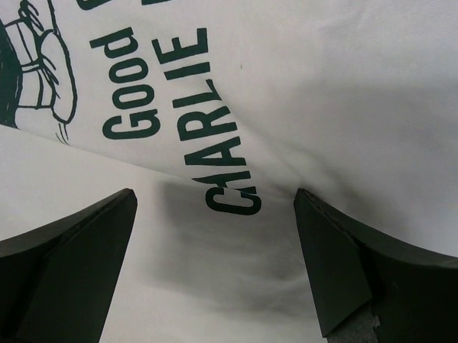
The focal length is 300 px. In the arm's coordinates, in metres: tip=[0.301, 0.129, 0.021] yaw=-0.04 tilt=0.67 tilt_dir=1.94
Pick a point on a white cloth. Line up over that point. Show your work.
White cloth: at (339, 75)
Where the gripper would land: (222, 190)
Gap right in the picture ≈ 0.053 m
Gap up in the picture ≈ 0.059 m
Picture right, in the arm's axes = (cos(yaw), sin(yaw)) = (cos(-0.04), sin(-0.04)) = (0.999, -0.040)
Picture up, in the arm's axes = (-sin(yaw), cos(yaw)) = (0.040, 0.999)
Move = gap right × picture right + gap up × picture up = 0.053 × (0.999, -0.040) + 0.059 × (0.040, 0.999) = (0.055, 0.057) m
Goal = tip + move = (0.301, 0.129) + (0.055, 0.057) = (0.356, 0.186) m
Length of the move = √(0.055² + 0.057²) = 0.079 m
Already lined up (within 0.02 m)? 0.079 ≥ 0.02, so no
